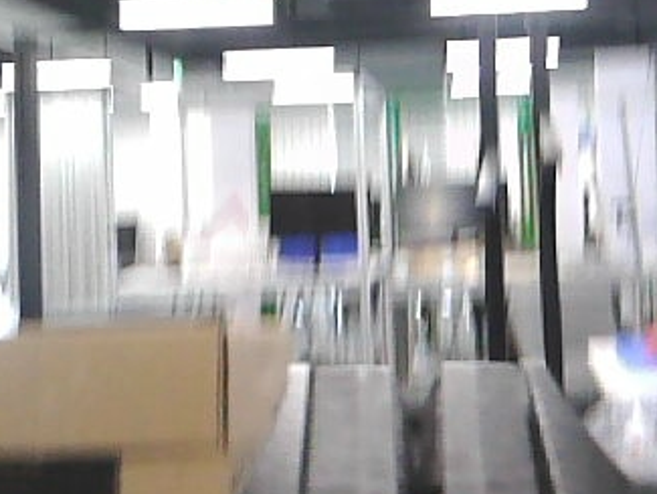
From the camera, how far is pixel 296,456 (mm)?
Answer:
about 94 millimetres
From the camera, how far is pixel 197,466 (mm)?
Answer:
about 1024 millimetres
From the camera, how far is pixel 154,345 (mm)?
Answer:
about 1033 millimetres
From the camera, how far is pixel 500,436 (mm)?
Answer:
about 94 millimetres
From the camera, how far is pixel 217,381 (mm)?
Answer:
about 1020 millimetres
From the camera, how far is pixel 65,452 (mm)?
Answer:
about 1049 millimetres
